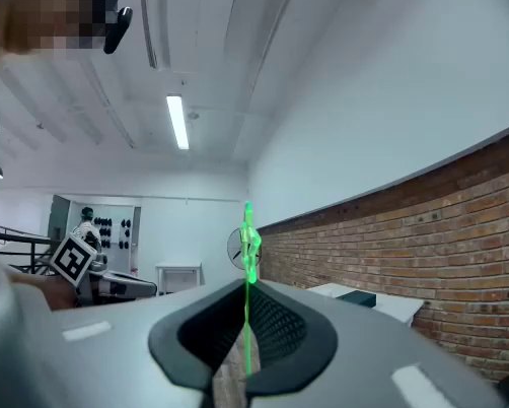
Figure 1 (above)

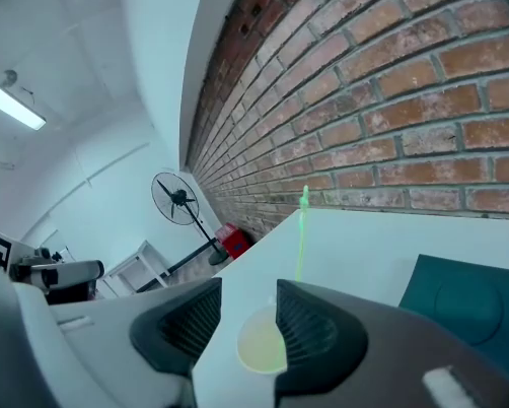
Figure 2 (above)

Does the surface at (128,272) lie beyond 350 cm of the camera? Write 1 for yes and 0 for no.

0

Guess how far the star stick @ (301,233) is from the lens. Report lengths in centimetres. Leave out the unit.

45

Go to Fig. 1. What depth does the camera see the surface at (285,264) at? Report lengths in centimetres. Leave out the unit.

209

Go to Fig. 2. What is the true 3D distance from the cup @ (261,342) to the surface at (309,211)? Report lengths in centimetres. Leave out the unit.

44

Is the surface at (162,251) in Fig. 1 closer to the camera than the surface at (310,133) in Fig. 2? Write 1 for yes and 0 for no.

0

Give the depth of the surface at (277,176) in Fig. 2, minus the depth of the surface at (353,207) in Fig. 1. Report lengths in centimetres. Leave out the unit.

-46

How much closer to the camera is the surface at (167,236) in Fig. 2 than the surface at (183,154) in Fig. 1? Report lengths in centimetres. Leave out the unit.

109

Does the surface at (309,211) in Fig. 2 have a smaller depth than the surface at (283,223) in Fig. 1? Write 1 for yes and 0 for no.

1

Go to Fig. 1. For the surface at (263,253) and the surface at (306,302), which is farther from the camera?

surface at (263,253)

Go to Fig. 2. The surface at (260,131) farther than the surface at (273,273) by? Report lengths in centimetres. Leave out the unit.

20

